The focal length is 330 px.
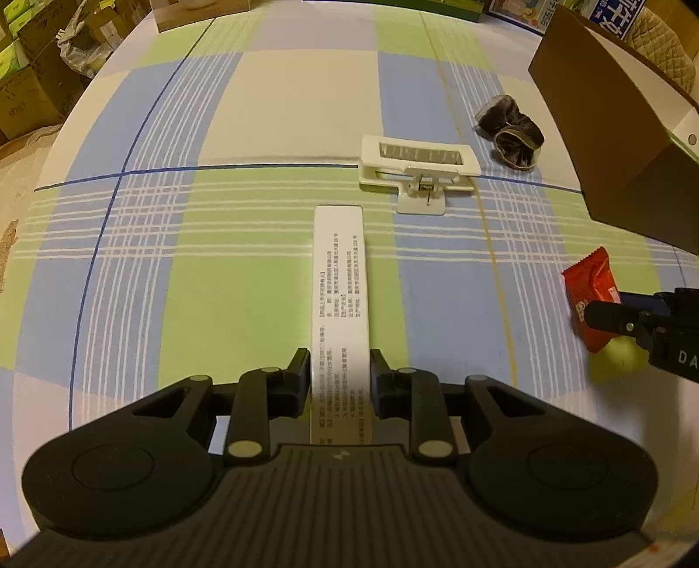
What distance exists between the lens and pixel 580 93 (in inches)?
8.88

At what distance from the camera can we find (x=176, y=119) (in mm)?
242

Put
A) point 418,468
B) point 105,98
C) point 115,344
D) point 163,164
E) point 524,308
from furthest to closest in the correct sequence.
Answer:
point 105,98, point 163,164, point 524,308, point 115,344, point 418,468

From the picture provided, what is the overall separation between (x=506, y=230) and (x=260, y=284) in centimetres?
17.9

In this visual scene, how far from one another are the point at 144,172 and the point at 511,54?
0.475m

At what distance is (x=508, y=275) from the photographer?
8.14 inches

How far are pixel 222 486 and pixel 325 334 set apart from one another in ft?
0.315

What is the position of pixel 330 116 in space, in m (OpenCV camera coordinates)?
(-0.009, -0.135, 0.250)

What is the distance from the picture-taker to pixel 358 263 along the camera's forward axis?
0.511 ft

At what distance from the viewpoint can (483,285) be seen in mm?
203

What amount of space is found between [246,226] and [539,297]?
0.689 feet

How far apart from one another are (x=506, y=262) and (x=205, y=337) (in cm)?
20.5

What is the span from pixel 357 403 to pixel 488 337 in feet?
0.343

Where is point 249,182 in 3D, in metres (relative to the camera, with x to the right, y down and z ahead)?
(-0.066, -0.069, 0.221)

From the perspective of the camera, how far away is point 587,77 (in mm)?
207

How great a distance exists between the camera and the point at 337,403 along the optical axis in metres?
0.131

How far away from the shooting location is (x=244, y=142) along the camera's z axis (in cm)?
23.5

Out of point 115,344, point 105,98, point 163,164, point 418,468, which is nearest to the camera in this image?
point 418,468

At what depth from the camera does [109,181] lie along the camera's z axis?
0.216 meters

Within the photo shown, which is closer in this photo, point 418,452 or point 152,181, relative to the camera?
point 418,452

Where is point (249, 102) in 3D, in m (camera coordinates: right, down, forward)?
(-0.082, -0.157, 0.252)

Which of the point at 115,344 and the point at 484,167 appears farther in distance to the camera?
the point at 484,167

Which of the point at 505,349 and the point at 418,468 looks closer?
the point at 418,468
